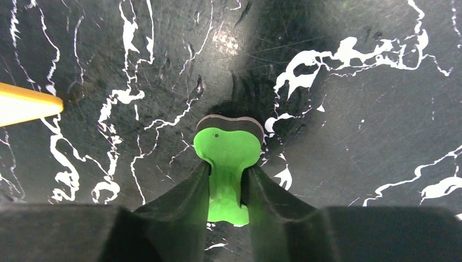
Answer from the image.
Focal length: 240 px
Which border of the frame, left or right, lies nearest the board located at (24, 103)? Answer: Left.
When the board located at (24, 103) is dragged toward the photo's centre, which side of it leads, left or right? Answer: Right.
